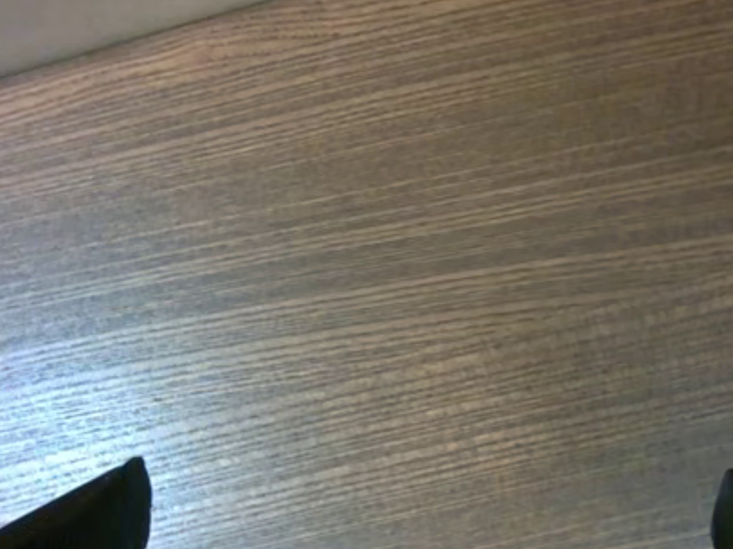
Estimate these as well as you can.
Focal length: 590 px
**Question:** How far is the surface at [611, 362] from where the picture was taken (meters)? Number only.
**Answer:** 0.187

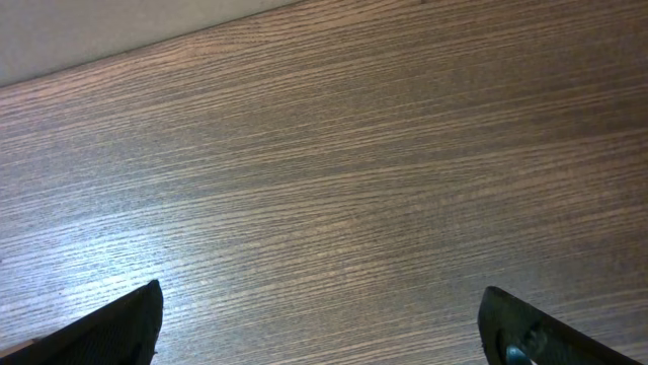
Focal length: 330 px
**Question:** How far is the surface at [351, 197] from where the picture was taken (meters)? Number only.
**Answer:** 0.200

